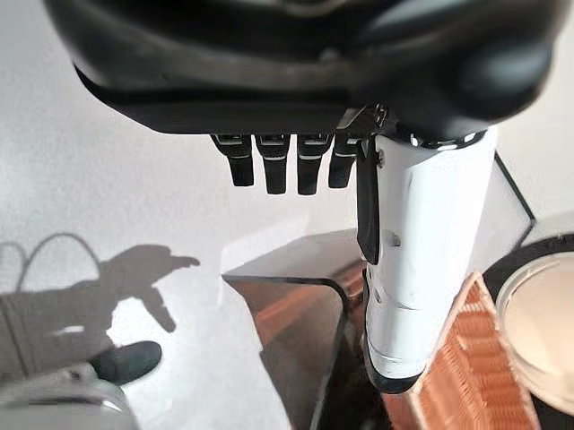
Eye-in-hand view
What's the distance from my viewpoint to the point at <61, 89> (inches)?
21.9 inches
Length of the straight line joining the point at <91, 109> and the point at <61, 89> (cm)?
6.1 centimeters
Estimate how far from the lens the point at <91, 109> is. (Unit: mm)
571 millimeters
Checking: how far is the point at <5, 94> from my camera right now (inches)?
20.7 inches
